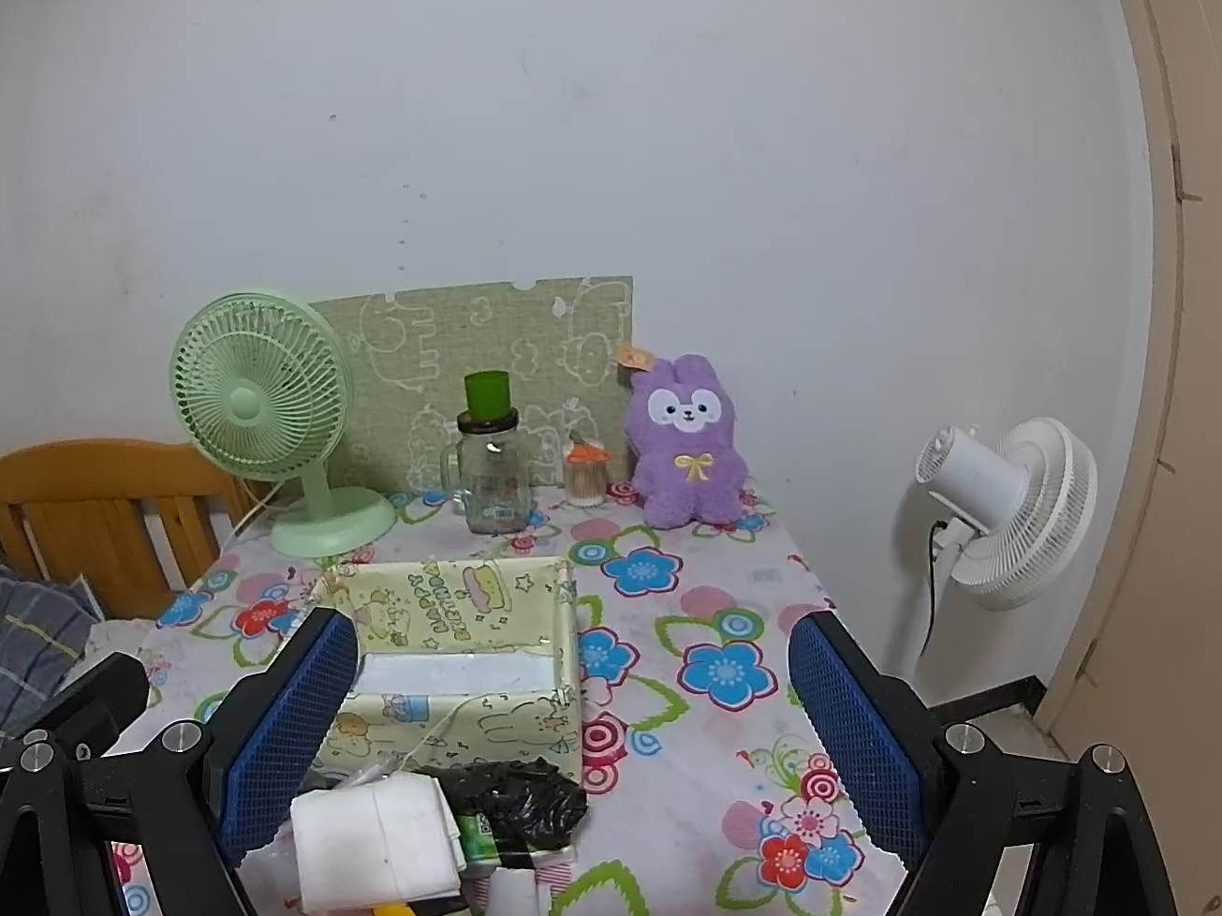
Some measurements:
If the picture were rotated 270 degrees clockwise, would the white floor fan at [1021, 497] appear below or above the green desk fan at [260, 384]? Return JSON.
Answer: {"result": "above"}
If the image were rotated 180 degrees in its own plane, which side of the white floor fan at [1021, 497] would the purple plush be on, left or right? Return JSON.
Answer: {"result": "right"}
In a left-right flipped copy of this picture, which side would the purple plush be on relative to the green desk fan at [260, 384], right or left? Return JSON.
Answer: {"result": "left"}
